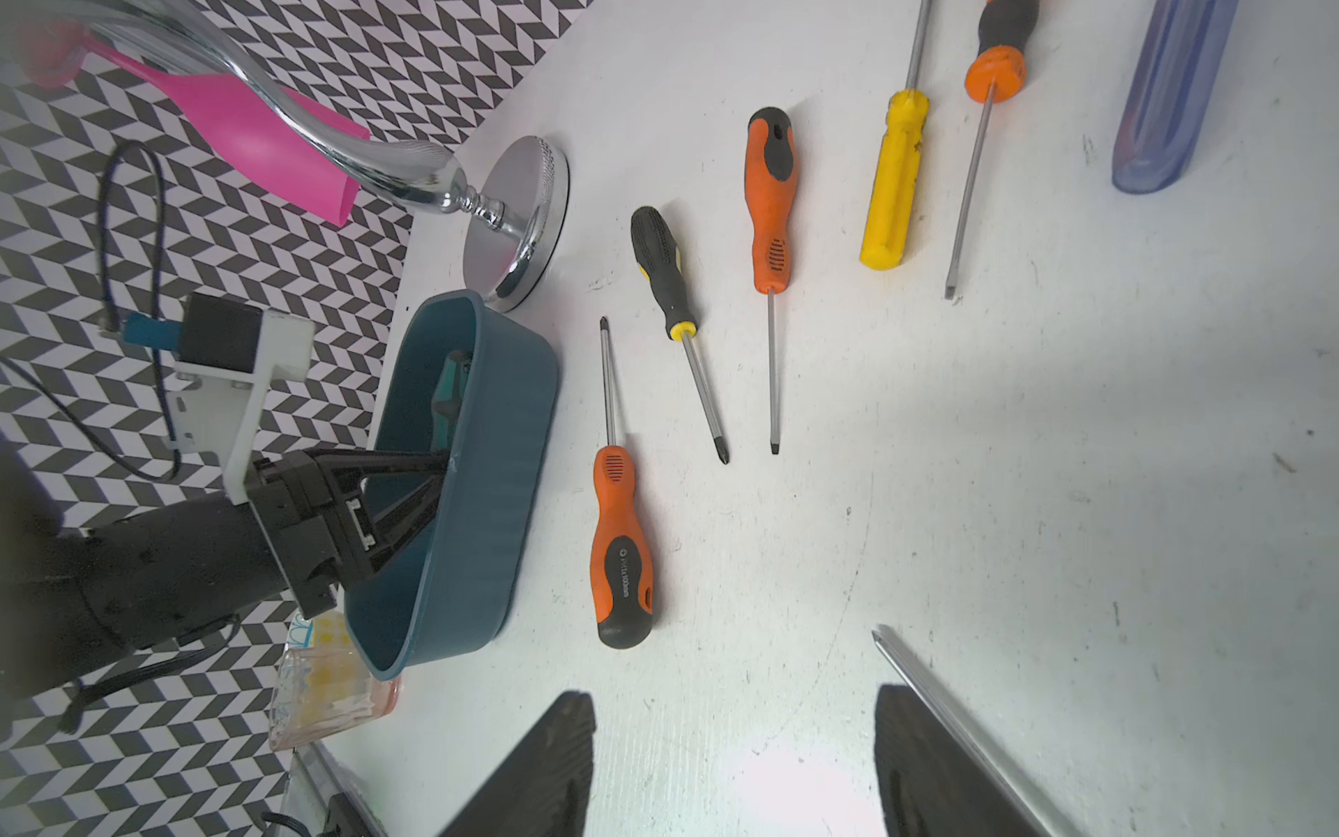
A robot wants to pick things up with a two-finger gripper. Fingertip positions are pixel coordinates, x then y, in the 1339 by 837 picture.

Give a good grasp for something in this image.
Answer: [[743, 276], [813, 259]]

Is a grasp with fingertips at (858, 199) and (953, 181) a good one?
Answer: Yes

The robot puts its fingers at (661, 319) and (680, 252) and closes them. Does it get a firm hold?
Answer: No

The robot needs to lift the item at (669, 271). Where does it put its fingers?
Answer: [[661, 345], [710, 311]]

